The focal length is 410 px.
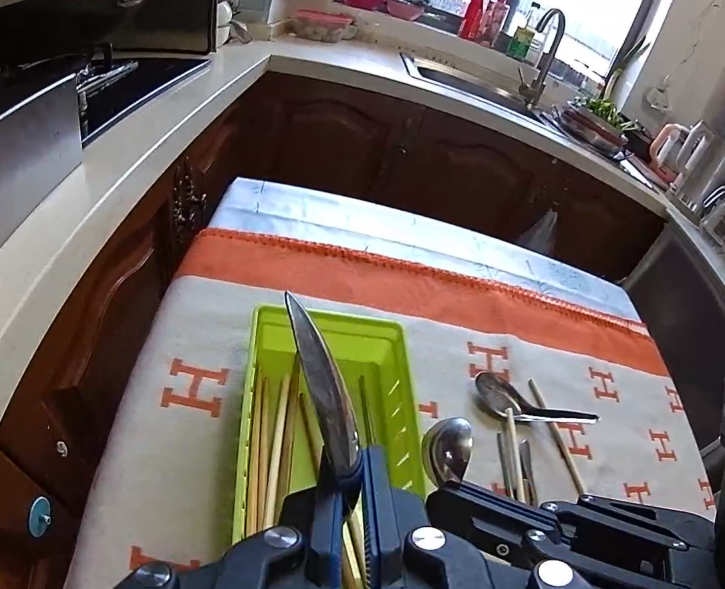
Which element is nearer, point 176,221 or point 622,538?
point 622,538

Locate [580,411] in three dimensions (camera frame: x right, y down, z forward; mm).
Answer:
(236, 116, 380)

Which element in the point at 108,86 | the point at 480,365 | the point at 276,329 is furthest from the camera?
the point at 108,86

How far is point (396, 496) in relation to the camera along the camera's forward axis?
9.1 cm

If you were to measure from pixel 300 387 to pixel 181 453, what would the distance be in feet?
0.34

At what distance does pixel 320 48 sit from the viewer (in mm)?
882

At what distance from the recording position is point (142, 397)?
26.4 cm

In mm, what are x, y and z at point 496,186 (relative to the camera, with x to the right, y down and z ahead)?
(323, -269, 935)

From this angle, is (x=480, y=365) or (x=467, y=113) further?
(x=467, y=113)

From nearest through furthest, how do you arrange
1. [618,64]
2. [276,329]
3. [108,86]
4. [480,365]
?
[276,329], [480,365], [108,86], [618,64]

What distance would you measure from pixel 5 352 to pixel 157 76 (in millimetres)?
489

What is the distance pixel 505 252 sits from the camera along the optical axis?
1.862 ft

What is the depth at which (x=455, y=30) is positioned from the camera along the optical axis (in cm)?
117.0

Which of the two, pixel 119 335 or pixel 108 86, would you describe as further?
pixel 108 86

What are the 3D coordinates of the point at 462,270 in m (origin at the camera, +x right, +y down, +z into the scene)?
(0.123, -0.031, 0.497)

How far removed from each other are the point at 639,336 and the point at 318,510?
0.63 m

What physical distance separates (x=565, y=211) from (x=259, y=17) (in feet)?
2.94

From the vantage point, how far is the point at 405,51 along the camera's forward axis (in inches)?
46.42

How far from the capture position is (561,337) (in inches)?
18.07

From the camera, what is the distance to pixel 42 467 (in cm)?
23.4

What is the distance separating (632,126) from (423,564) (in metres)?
1.47

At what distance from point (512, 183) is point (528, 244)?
6.73 inches

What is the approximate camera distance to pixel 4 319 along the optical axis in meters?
0.17
